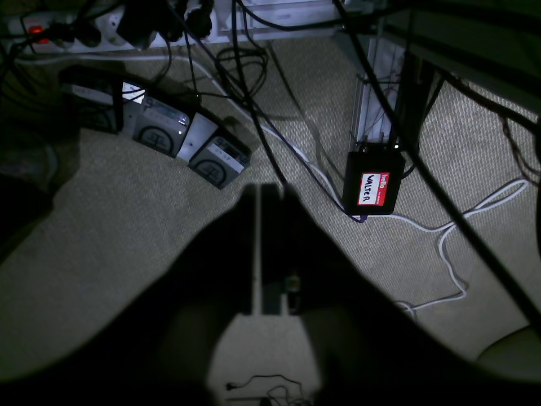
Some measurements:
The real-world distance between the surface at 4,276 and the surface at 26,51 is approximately 763 mm.
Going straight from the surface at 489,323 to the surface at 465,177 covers 556 mm.
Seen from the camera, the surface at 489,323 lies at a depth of 962 mm.
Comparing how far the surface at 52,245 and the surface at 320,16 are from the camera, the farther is the surface at 52,245.
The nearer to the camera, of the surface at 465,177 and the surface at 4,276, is the surface at 465,177.
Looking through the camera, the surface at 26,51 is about 485 mm away.
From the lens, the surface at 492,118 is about 634 mm away.
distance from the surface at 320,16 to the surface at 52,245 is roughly 868 mm
